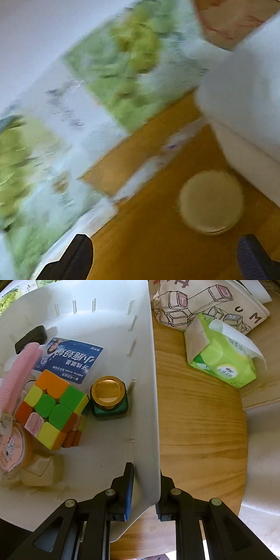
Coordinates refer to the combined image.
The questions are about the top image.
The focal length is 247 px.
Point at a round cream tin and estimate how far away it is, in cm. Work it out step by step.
Location: (210, 203)
Edge pixels: (177, 202), (244, 202)
Apparent size = 244 - 177 = 67 px
Physical size ≈ 5.5 cm
Depth = focal length × physical size / apparent size = 247 × 5.5 / 67 = 20.3 cm
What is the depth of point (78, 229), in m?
0.239
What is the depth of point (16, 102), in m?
0.202
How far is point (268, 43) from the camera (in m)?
0.170
